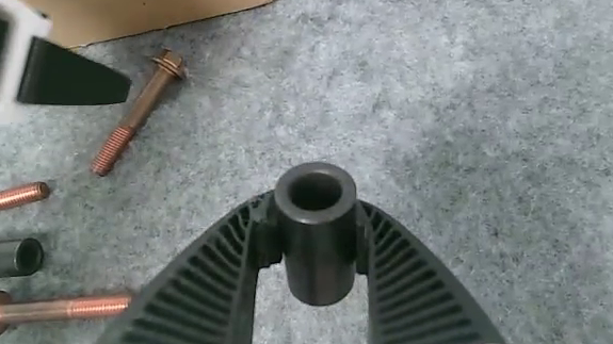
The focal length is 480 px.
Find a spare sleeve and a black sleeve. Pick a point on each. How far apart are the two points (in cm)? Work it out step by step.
Spare sleeve: pixel (16, 256), depth ≈ 22.6 cm
Black sleeve: pixel (313, 264), depth ≈ 12.0 cm
Offset in the image plane ≈ 14.8 cm
Depth offset = 22.6 - 12.0 = 10.6 cm
Distance = √(offset in the image plane² + depth offset²) = √(14.8² + 10.6²) = 18.2 cm
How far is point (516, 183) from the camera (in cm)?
22.1
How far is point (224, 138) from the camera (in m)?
0.251
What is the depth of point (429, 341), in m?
0.083
